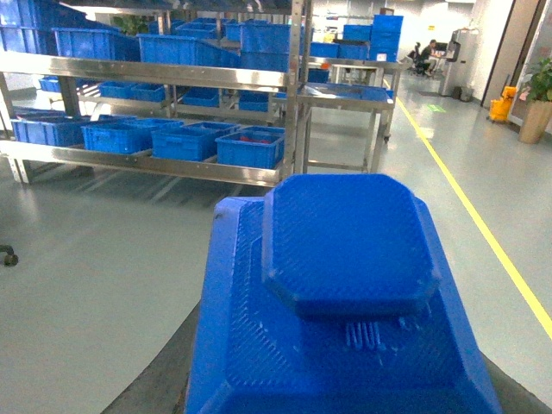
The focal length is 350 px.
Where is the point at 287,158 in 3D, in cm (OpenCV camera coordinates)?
(1.9, -34.5, 214.6)

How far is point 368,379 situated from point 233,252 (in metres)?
0.033

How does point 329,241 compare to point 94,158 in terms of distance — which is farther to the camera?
point 94,158

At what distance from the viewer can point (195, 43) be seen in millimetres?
1869

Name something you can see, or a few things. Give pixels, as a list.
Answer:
- caster [7,254]

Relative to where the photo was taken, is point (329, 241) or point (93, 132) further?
point (93, 132)

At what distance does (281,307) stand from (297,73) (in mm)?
2009

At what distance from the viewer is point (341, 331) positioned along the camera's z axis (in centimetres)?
6.2

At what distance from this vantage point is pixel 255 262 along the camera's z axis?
6.9cm

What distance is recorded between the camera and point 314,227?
0.064 m

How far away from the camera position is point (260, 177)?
2.080 meters

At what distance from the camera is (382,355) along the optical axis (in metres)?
0.061

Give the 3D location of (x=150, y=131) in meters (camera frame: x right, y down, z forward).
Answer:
(-0.898, -0.556, 2.333)

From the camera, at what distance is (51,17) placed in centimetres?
203.5

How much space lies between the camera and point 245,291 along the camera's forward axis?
6.6 cm

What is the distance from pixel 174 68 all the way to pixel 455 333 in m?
2.092

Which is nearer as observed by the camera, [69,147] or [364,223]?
[364,223]

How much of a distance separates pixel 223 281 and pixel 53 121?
275.6cm
